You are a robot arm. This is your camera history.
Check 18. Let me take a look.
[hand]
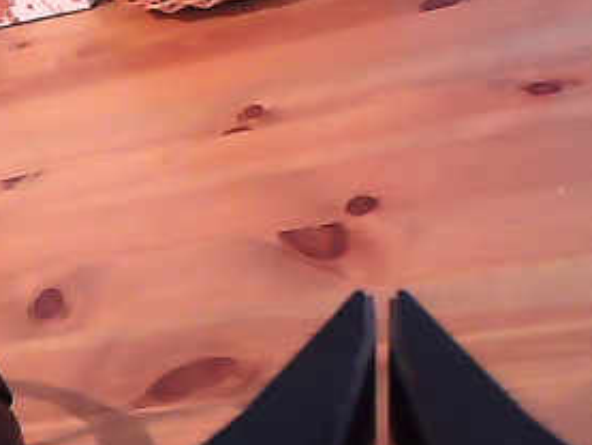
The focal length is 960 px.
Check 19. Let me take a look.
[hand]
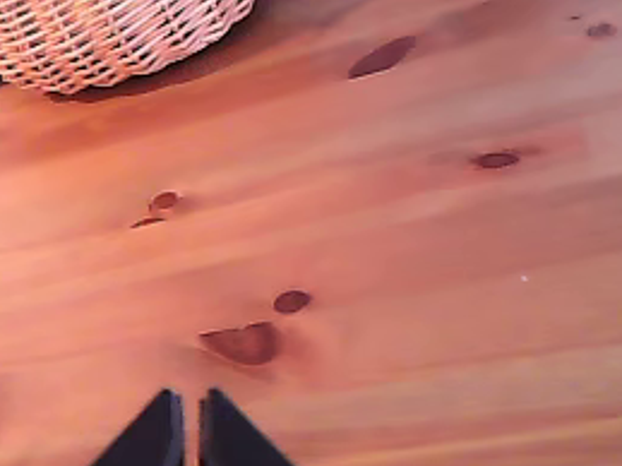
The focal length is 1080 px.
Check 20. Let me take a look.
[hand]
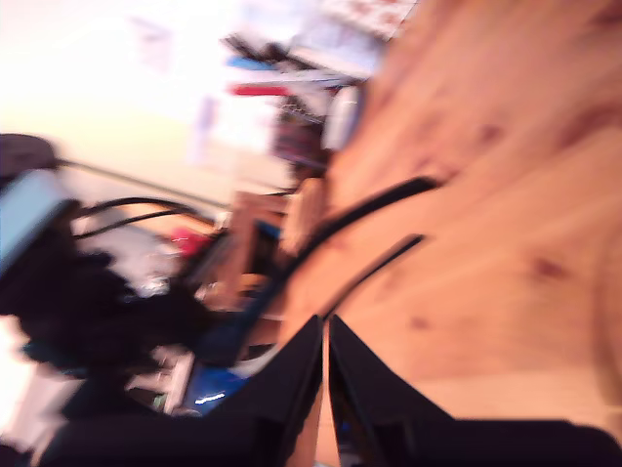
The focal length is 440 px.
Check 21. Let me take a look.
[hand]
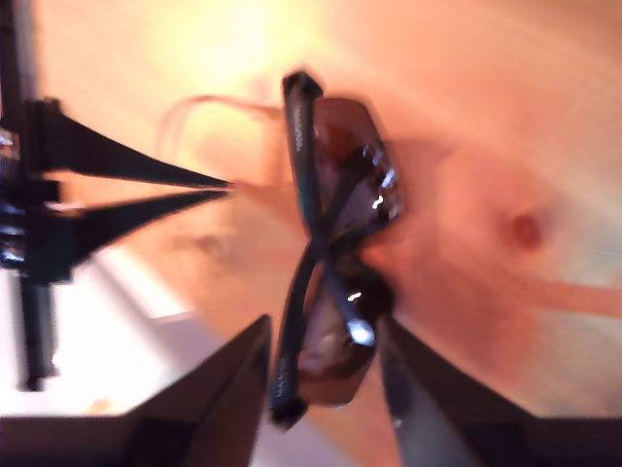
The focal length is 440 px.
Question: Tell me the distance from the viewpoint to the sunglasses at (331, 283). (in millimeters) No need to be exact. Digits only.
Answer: 183

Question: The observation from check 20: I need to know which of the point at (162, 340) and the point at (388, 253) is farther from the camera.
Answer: point at (388, 253)

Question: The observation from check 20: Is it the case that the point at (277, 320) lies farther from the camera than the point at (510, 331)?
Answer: Yes

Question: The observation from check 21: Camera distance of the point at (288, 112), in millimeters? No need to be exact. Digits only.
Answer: 178

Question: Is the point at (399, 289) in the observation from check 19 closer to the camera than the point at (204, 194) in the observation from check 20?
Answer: Yes

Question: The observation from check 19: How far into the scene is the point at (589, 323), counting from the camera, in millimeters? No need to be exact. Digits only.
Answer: 367

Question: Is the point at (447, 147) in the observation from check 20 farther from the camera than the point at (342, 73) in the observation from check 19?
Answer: No

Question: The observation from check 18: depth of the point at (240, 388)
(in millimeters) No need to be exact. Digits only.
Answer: 369

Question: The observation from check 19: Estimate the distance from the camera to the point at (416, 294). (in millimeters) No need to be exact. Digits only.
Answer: 409

